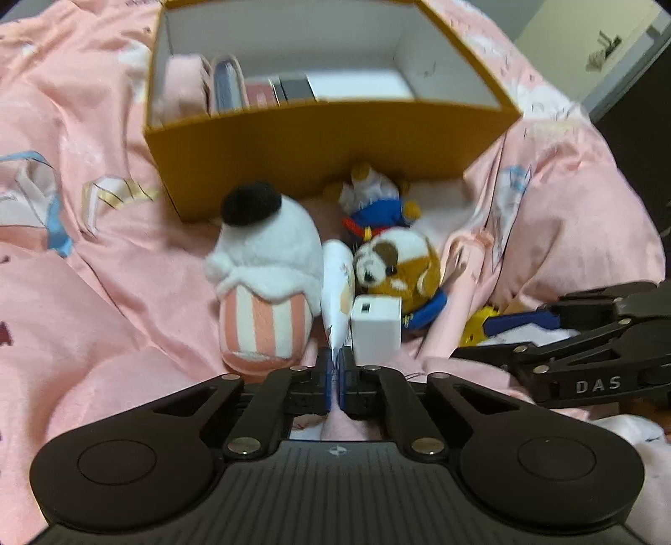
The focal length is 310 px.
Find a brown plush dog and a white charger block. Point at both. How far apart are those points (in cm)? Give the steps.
Brown plush dog: pixel (399, 263), depth ≈ 22.2 cm
White charger block: pixel (376, 315), depth ≈ 20.4 cm
Offset in the image plane ≈ 3.9 cm
Depth offset = 22.2 − 20.4 = 1.8 cm
Straight-line distance = √(offset in the image plane² + depth offset²) = √(3.9² + 1.8²) = 4.3 cm
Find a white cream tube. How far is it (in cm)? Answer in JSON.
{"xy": [339, 260], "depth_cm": 22.9}
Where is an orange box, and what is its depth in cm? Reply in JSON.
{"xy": [406, 101], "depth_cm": 18.3}
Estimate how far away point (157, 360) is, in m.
0.157
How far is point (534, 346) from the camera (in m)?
0.135
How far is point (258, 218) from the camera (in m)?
0.172
